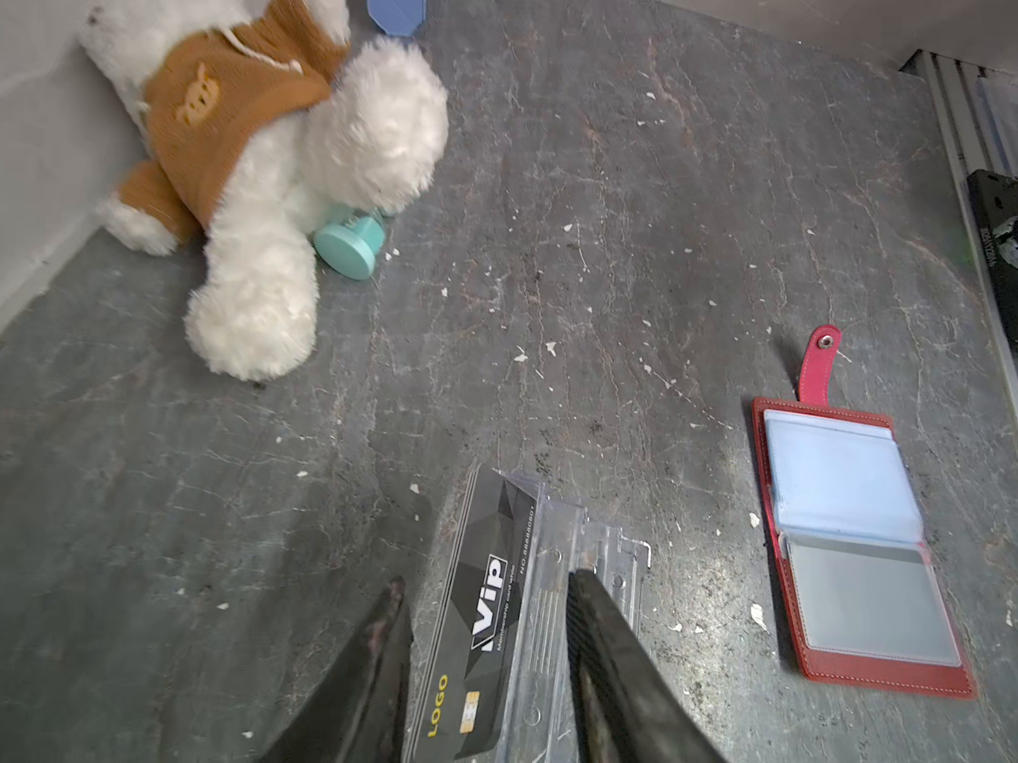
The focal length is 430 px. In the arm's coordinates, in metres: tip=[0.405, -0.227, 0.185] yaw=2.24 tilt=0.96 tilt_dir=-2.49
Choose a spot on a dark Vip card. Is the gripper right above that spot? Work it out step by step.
Dark Vip card: at (461, 706)
Spot straight below the gripper: (484, 609)
Offset right in the picture ≈ -0.008 m
Offset up in the picture ≈ -0.027 m
Picture right, in the arm's axes = (cos(yaw), sin(yaw)) = (cos(2.24), sin(2.24)) = (-0.620, 0.784)
Picture up, in the arm's axes = (-sin(yaw), cos(yaw)) = (-0.784, -0.620)
Move = offset right × picture right + offset up × picture up = -0.008 × (-0.620, 0.784) + (-0.027) × (-0.784, -0.620) = (0.026, 0.010) m
Target = tip + move = (0.405, -0.227) + (0.026, 0.010) = (0.431, -0.217) m
Distance to move = √(0.026² + 0.010²) = 0.028 m
Lined up (within 0.02 m)? 0.028 ≥ 0.02, so no
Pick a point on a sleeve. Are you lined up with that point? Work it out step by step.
Sleeve: at (147, 192)
Spot straight below the gripper: (484, 609)
Offset right in the picture ≈ -0.226 m
Offset up in the picture ≈ 0.231 m
Picture right, in the arm's axes = (cos(yaw), sin(yaw)) = (cos(2.24), sin(2.24)) = (-0.620, 0.784)
Picture up, in the arm's axes = (-sin(yaw), cos(yaw)) = (-0.784, -0.620)
Move = offset right × picture right + offset up × picture up = -0.226 × (-0.620, 0.784) + 0.231 × (-0.784, -0.620) = (-0.041, -0.320) m
Target = tip + move = (0.405, -0.227) + (-0.041, -0.320) = (0.364, -0.547) m
Distance to move = √((-0.041)² + (-0.320)²) = 0.323 m
Lined up (within 0.02 m)? 0.323 ≥ 0.02, so no
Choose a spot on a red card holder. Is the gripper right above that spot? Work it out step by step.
Red card holder: at (885, 674)
Spot straight below the gripper: (484, 609)
Offset right in the picture ≈ 0.224 m
Offset up in the picture ≈ -0.032 m
Picture right, in the arm's axes = (cos(yaw), sin(yaw)) = (cos(2.24), sin(2.24)) = (-0.620, 0.784)
Picture up, in the arm's axes = (-sin(yaw), cos(yaw)) = (-0.784, -0.620)
Move = offset right × picture right + offset up × picture up = 0.224 × (-0.620, 0.784) + (-0.032) × (-0.784, -0.620) = (-0.114, 0.195) m
Target = tip + move = (0.405, -0.227) + (-0.114, 0.195) = (0.291, -0.032) m
Distance to move = √((-0.114)² + 0.195²) = 0.226 m
Lined up (within 0.02 m)? 0.226 ≥ 0.02, so no
